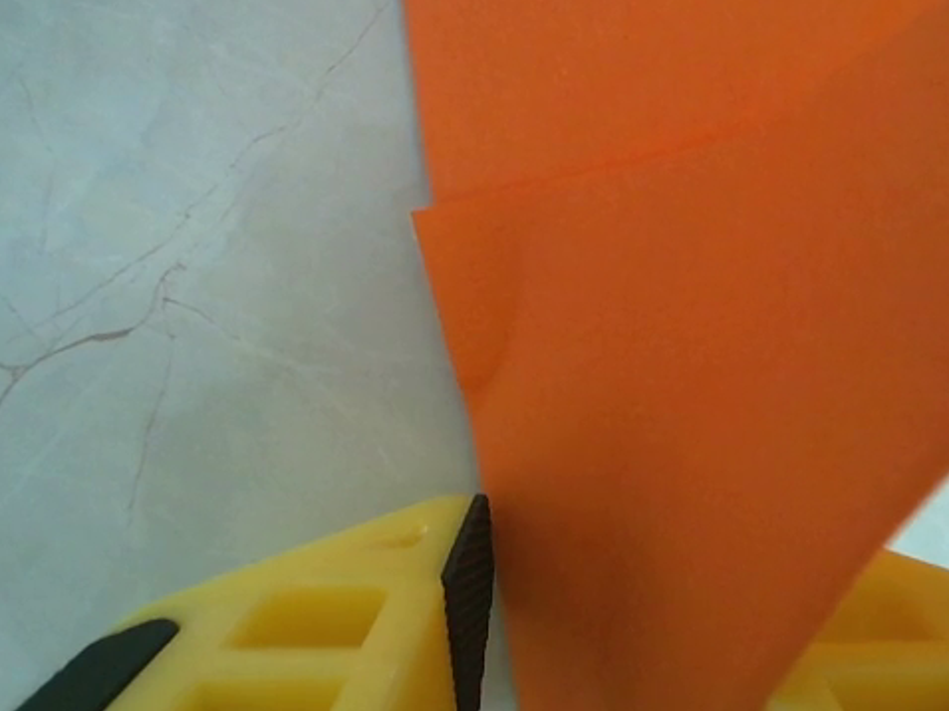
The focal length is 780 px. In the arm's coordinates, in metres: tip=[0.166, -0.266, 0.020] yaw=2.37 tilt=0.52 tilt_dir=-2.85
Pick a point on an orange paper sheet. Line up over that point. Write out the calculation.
Orange paper sheet: pixel (670, 159)
Going straight down, the gripper lands at: (579, 536)
Gap right in the image ~ 0.010 m
Gap up in the image ~ 0.044 m
Image right, in the arm's axes = (cos(yaw), sin(yaw)) = (cos(2.37), sin(2.37)) = (-0.717, 0.697)
Image up, in the arm's axes = (-sin(yaw), cos(yaw)) = (-0.697, -0.717)
Move = gap right * image right + gap up * image up = 0.010 * (-0.717, 0.697) + 0.044 * (-0.697, -0.717) = (-0.038, -0.025) m
Goal = tip + move = (0.166, -0.266) + (-0.038, -0.025) = (0.128, -0.291) m
Distance to move = sqrt((-0.038)**2 + (-0.025)**2) = 0.045 m
Already lined up (within 0.02 m)? 0.045 >= 0.02, so no
